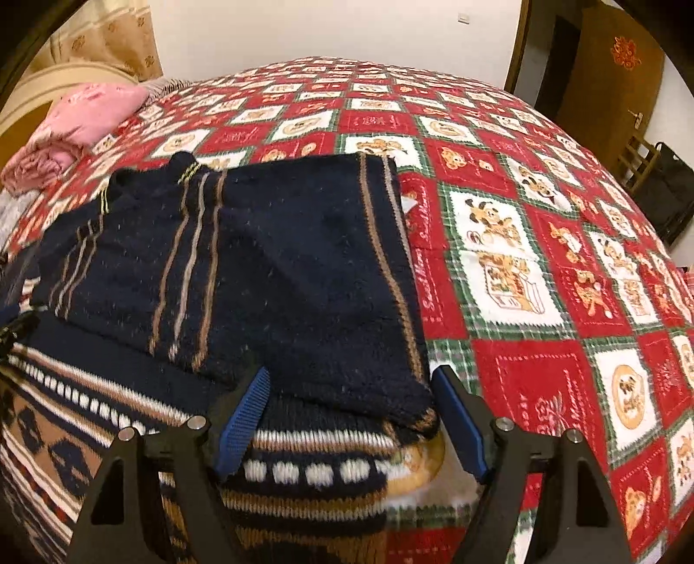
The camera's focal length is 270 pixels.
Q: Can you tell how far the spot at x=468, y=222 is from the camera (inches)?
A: That's 7.4 inches.
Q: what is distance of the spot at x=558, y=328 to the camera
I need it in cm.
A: 13.7 centimetres, roughly.
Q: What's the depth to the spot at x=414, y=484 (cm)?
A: It's 8.9 centimetres away.
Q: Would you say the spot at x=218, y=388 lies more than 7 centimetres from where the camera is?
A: yep
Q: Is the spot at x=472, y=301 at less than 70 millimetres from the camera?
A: nope
